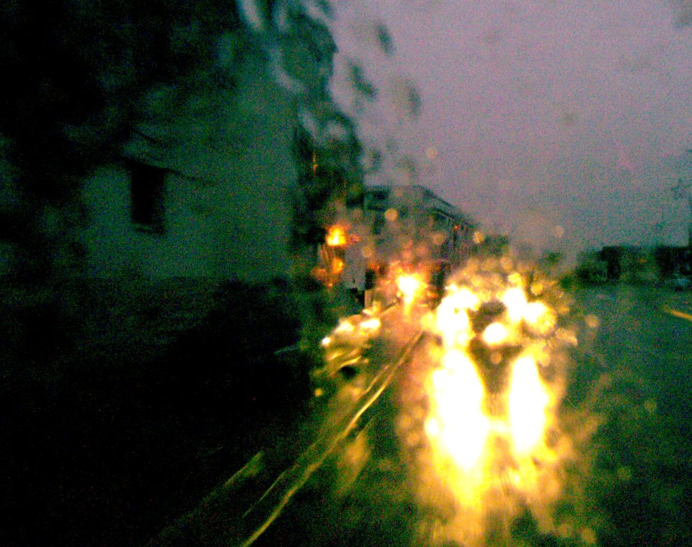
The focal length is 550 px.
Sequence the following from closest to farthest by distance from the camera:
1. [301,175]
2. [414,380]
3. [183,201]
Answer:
[414,380], [183,201], [301,175]

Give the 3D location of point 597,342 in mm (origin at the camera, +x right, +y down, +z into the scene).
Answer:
(5894, 1625, 11885)

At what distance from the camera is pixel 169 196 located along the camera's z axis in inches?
430

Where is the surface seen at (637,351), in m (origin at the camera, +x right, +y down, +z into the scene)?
(5.97, 1.62, 10.23)

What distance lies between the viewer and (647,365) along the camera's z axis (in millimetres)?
8680

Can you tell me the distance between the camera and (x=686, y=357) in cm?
915

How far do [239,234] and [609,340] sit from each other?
10.9 metres

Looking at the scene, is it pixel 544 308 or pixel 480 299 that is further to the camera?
pixel 544 308

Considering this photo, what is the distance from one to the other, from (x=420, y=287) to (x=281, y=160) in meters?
23.4

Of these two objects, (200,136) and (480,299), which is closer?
(200,136)

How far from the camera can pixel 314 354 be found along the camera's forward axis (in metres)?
6.89

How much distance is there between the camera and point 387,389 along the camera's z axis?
335 inches

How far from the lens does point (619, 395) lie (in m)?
6.75

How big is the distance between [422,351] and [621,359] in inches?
170

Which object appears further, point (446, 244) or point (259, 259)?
point (446, 244)

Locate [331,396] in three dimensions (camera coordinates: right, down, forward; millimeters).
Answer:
(-151, 1744, 7864)

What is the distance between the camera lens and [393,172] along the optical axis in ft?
38.1

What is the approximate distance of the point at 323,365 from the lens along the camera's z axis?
23.8ft

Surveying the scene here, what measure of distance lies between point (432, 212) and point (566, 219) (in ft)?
151

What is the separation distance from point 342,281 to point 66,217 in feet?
53.5

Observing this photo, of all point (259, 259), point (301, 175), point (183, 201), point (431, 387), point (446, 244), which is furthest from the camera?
point (446, 244)

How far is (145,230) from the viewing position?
10.9 m

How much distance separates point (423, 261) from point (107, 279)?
58.3 m
